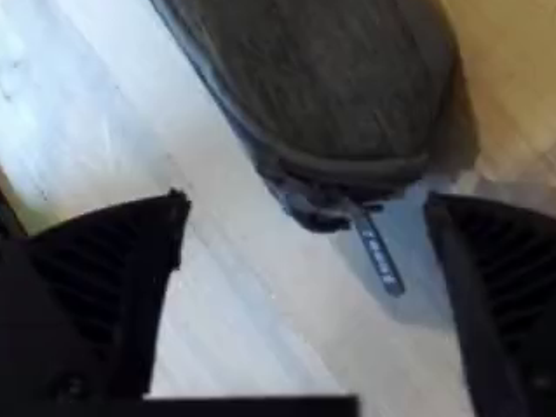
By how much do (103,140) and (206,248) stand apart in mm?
97

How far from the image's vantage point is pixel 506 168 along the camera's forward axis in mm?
222

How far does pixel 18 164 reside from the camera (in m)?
0.435

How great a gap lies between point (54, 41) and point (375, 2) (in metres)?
0.246

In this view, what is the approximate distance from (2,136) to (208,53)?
1.022 ft

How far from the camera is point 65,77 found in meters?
0.384

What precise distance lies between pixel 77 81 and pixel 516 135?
0.859 feet

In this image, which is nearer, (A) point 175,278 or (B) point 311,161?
(B) point 311,161

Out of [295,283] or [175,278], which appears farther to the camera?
[175,278]

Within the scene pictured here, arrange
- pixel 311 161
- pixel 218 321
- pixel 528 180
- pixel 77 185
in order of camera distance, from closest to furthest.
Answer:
pixel 311 161
pixel 528 180
pixel 218 321
pixel 77 185

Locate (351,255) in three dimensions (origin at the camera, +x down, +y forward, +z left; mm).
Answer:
(20, 272, -31)

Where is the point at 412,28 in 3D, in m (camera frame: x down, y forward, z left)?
(-0.061, 0.211, -0.046)

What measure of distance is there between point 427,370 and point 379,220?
0.206 ft

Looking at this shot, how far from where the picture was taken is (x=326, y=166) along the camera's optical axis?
187 mm

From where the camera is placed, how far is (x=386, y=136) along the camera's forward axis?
0.197 meters

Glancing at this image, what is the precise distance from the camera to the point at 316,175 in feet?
0.615

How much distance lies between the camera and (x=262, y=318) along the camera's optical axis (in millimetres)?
313

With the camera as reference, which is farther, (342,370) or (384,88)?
(342,370)

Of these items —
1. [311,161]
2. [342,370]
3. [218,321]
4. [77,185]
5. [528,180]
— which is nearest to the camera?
[311,161]

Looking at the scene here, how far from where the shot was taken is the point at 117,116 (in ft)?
1.176

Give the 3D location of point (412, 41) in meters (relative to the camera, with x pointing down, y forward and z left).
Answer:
(-0.056, 0.209, -0.045)

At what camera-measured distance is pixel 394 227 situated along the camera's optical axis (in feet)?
0.840

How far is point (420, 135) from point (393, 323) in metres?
0.095
